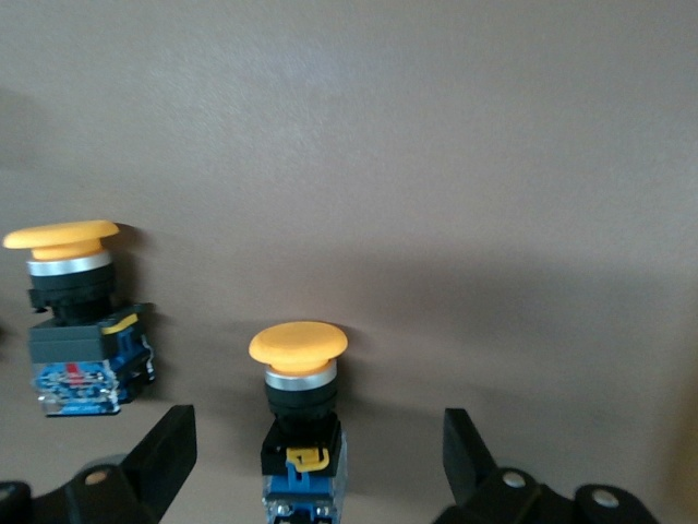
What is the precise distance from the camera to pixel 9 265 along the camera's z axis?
0.641 ft

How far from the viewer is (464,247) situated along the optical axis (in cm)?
17.4

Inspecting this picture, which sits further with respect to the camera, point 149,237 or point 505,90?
point 149,237

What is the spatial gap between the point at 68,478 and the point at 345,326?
0.536 feet

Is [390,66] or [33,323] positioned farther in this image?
[33,323]

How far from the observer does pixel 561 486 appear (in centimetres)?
18.6

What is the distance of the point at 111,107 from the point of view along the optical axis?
178mm

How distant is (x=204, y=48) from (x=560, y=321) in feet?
0.605

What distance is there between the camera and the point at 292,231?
179 mm

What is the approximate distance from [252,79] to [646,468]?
0.772 ft

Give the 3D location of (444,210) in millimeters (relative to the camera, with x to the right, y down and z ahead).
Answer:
(38, -22, 172)

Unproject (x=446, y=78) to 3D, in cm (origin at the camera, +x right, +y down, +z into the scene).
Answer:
(3.7, -7.2, 16.4)

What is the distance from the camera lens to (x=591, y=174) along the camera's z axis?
0.540 feet

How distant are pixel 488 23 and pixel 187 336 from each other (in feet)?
0.594

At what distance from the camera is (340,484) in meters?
0.179

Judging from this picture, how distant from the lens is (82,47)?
0.175 meters

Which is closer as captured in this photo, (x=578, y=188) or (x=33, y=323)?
(x=578, y=188)

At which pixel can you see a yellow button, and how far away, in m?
[301,420], 0.164 m
